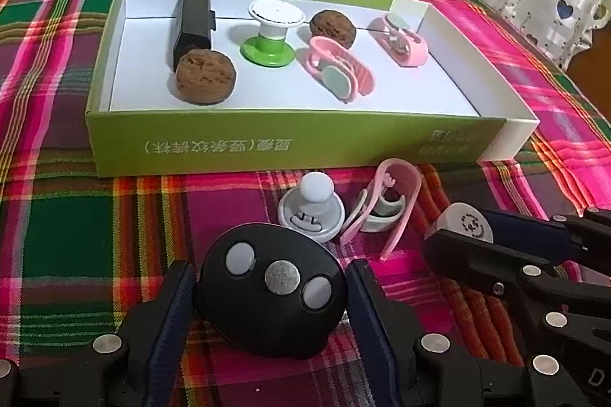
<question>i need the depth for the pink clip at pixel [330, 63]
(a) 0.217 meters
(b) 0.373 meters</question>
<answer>(a) 0.217 meters</answer>
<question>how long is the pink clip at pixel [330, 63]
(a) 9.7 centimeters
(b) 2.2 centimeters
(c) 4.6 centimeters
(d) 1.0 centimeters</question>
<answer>(c) 4.6 centimeters</answer>
